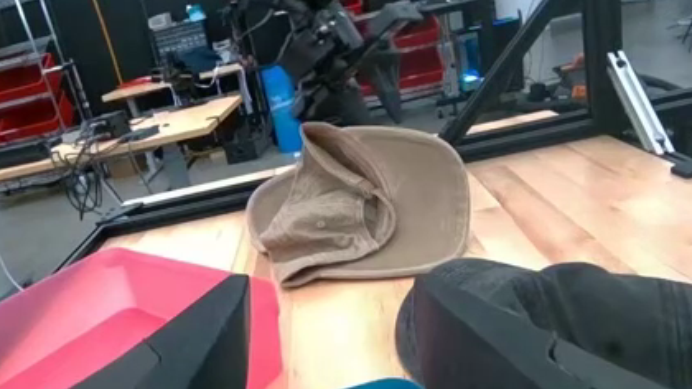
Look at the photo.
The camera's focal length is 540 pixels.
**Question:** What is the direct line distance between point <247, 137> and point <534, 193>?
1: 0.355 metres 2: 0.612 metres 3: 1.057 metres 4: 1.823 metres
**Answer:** 4: 1.823 metres

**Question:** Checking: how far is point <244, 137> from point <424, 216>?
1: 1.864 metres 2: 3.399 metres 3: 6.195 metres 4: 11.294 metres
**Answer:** 1: 1.864 metres

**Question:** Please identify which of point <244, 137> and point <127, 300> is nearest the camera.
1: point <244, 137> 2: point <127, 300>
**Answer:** 2: point <127, 300>

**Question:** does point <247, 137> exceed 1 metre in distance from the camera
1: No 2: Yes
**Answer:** 2: Yes

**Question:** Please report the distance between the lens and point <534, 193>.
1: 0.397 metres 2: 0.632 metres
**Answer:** 2: 0.632 metres

